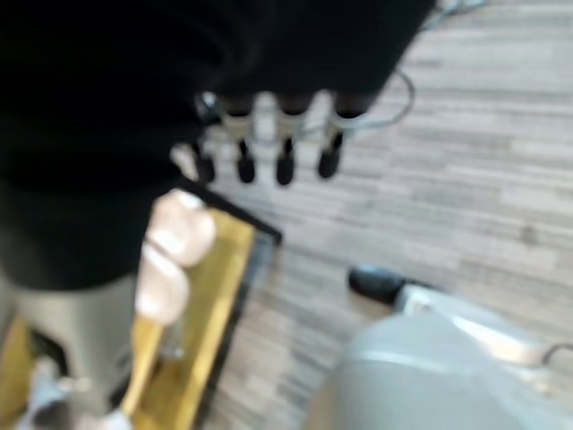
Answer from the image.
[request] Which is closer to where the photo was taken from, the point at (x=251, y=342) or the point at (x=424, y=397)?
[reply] The point at (x=424, y=397)
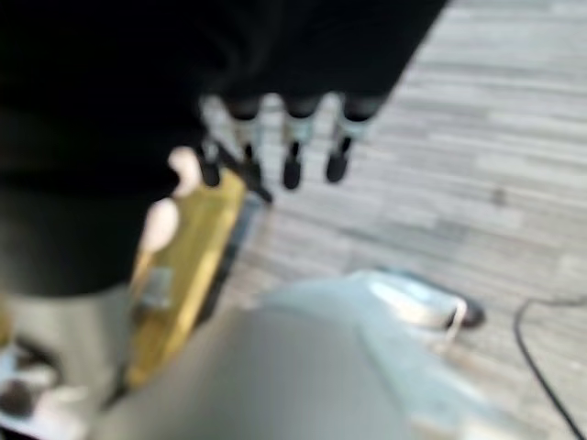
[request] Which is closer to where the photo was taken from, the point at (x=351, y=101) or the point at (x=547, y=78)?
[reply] The point at (x=351, y=101)
